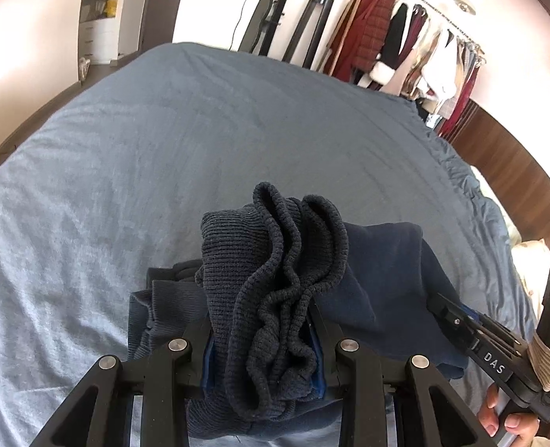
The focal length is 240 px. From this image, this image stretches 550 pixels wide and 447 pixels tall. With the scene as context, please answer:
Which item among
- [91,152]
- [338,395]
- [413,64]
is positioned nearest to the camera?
[338,395]

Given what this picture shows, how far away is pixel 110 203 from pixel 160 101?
32.3 centimetres

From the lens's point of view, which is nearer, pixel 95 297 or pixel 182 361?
pixel 182 361

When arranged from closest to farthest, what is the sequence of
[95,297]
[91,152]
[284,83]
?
[95,297], [91,152], [284,83]

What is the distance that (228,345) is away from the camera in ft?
0.26

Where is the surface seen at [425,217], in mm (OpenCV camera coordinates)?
(363, -20, 503)

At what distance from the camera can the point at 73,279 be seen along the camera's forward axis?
0.614ft

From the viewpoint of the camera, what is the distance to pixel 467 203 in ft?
2.32

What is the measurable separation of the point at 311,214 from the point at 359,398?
2.88 inches

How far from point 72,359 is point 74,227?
0.16 m

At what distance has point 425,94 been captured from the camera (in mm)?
1115

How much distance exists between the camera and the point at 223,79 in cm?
63.7

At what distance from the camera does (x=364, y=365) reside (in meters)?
0.06

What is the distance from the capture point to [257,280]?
0.09 meters

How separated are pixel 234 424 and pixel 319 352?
0.06m

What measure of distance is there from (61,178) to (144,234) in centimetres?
18.5

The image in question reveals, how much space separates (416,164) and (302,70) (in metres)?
0.69

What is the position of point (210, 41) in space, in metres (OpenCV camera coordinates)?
(-0.386, -1.169, 1.180)

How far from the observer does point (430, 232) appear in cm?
47.1

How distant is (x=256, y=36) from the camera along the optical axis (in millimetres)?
1173

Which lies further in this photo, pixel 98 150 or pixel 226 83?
pixel 226 83

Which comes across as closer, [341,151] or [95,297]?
[95,297]

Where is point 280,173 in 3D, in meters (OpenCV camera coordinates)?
(0.009, -0.083, 0.401)
